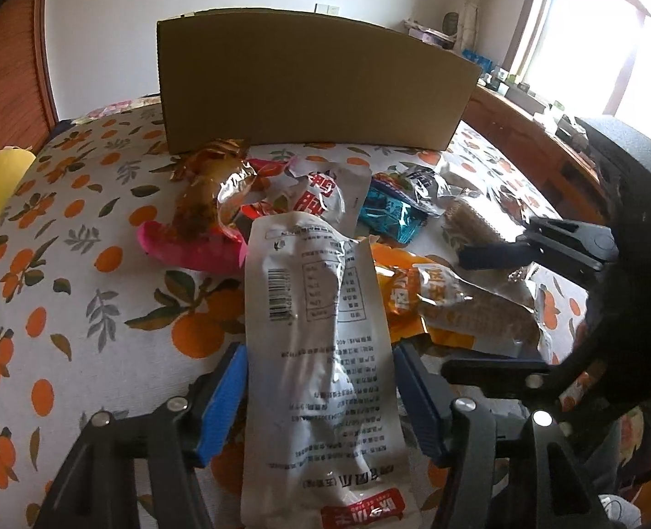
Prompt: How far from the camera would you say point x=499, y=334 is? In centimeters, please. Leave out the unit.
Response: 14.5

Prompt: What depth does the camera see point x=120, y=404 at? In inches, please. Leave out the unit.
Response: 3.6

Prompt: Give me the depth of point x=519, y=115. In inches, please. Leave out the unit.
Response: 39.3

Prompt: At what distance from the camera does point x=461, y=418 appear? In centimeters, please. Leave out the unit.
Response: 6.6

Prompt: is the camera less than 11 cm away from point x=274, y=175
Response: No.

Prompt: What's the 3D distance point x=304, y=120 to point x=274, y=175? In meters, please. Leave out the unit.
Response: 0.081

